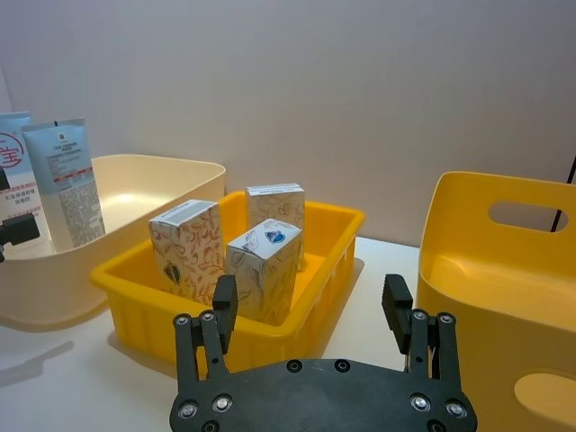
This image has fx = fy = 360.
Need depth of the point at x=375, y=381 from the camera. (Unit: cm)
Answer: Looks like 11.1 centimeters.
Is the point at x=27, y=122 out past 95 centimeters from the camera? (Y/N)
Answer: N
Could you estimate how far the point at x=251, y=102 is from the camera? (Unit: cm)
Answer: About 51.7 centimeters from the camera.
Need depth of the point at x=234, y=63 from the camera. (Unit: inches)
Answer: About 19.9 inches.
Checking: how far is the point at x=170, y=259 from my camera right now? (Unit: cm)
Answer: Looks like 31.4 centimeters.
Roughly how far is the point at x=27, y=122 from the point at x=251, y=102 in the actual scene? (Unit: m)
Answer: approx 0.278 meters
